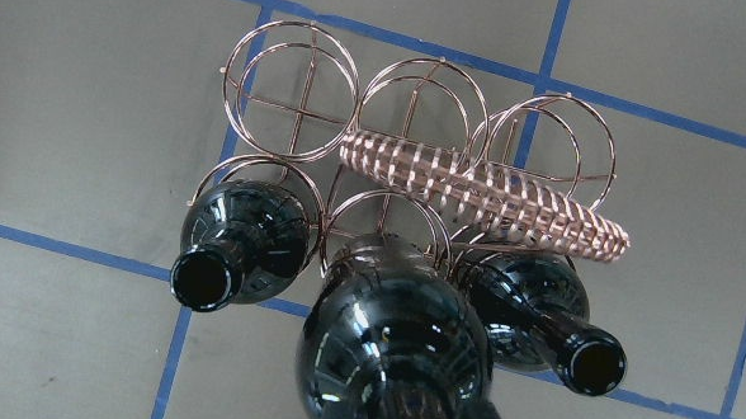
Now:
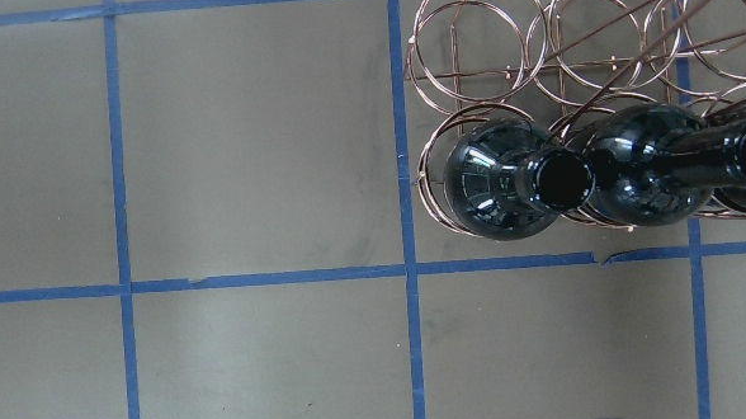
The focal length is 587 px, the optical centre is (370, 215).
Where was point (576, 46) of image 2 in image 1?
[425, 124]
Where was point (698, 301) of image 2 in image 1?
hidden
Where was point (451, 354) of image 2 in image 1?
[205, 375]
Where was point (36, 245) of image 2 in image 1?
out of view
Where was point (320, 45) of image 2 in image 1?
[178, 33]
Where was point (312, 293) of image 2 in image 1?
[89, 273]
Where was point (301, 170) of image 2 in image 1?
[118, 149]
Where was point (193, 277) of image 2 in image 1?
out of view
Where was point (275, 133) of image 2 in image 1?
[104, 104]
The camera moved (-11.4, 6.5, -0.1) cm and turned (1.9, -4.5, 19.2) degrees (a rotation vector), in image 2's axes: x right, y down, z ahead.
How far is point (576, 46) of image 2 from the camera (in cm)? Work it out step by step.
In image 1: (425, 124)
Lens distortion: small
With the camera's turn undone = (425, 124) rotated by (-1.9, 4.5, -19.2) degrees = (441, 122)
Parallax in x = 441 - 576 = -135 px
Pixels from centre = 441 - 370 = 71 px
Depth = (focal length * move right - pixels from centre * move ahead) / parallax = (587 * (-11.4) - 71 * (-0.1)) / (-135) = (-6691.8 - (-7.1)) / (-135) = -6684.7 / (-135) = 49.5 cm
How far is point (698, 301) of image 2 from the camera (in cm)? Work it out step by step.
In image 1: hidden, so can't triangulate
Depth ≈ 49.0 cm
